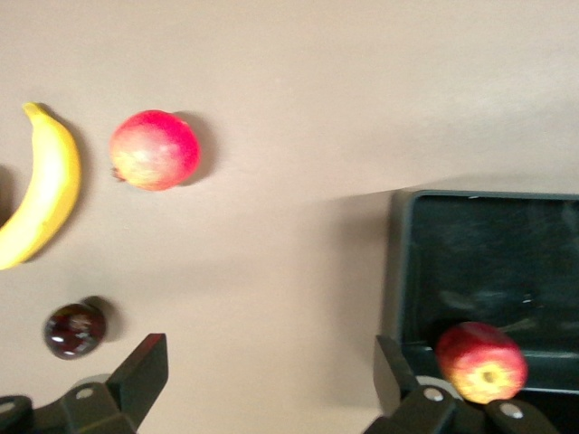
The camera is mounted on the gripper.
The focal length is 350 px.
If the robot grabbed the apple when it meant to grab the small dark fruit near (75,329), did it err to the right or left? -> right
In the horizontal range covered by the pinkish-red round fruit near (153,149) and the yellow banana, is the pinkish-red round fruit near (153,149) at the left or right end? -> right
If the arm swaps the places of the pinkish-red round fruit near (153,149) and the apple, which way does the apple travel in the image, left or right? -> left
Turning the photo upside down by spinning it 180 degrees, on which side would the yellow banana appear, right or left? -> right
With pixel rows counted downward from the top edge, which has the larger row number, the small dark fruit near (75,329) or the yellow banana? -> the small dark fruit
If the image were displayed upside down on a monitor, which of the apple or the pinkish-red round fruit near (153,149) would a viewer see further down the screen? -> the pinkish-red round fruit
